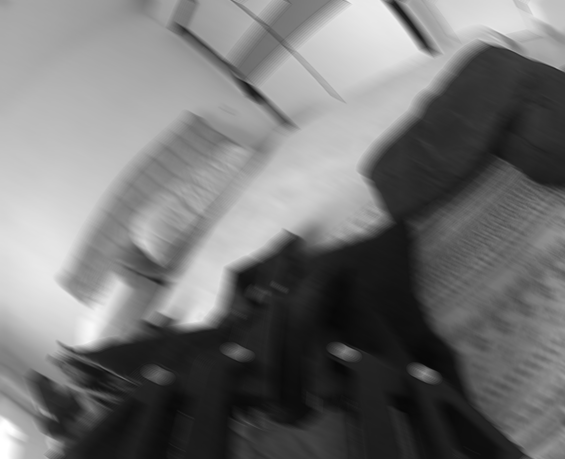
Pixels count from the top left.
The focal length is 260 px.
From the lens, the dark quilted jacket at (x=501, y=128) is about 9.0in away.
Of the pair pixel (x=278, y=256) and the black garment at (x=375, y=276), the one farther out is pixel (x=278, y=256).
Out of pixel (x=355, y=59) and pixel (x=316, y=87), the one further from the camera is pixel (x=316, y=87).
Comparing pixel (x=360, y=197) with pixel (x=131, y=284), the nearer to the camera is pixel (x=360, y=197).
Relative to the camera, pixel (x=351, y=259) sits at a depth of 14.5in.
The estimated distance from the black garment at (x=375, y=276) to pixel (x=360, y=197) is 10.4in.
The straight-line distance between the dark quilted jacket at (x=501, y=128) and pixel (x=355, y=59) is 71.3in.
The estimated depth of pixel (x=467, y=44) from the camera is 21.8in.
